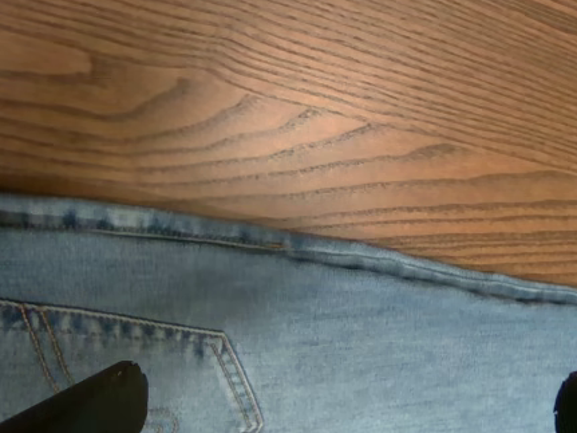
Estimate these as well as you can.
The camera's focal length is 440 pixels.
Does nudging the denim near 340,357 on its left side, as the camera sees it, move it closer or farther, relative to the pocket near 10,350?
Answer: farther
If the arm reached for the image centre instead of the pocket near 10,350, which way would it be off from the pocket near 10,350, right or left?
Answer: right
